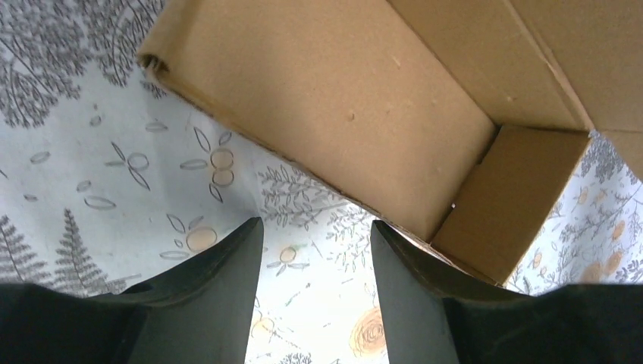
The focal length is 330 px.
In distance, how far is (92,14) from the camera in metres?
0.11

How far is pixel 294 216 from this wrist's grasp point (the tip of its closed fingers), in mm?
17

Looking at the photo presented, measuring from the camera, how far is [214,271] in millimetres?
88

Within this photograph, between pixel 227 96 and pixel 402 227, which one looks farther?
pixel 402 227

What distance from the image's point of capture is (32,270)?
4.67 inches

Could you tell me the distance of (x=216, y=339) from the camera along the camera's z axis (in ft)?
0.28

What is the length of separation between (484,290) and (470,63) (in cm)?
12.1

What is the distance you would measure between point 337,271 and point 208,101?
11.0 centimetres

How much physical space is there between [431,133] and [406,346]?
119mm

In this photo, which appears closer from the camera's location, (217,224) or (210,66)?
(210,66)

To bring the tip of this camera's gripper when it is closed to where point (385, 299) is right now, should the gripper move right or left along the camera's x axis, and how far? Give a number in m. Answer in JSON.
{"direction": "right", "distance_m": 0.025}

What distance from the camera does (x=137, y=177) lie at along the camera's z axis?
0.13 metres

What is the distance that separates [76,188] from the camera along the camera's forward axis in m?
0.12

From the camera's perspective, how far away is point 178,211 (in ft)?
0.45

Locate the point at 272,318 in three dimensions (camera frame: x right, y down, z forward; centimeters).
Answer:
(-2.6, 6.9, 17.0)

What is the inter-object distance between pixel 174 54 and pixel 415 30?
10.9 centimetres

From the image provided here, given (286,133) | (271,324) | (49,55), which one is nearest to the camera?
(49,55)

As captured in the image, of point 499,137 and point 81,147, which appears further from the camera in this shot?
point 499,137

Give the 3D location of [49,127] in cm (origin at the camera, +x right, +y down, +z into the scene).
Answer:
(-9.4, -2.0, 11.0)

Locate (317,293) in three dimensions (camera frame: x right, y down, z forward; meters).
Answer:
(-0.003, 0.059, 0.178)

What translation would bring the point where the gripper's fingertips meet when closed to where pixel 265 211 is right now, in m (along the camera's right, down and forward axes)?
(-0.025, -0.007, 0.004)

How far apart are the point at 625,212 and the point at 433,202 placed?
0.27m

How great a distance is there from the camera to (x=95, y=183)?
0.12 metres

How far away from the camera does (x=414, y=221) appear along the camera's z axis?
0.19 meters

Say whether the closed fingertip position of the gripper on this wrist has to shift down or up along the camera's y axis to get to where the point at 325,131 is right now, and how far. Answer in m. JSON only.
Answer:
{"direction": "up", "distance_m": 0.043}

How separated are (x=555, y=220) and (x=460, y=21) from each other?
0.21 meters

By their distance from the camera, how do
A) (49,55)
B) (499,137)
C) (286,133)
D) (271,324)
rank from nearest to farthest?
(49,55)
(286,133)
(271,324)
(499,137)
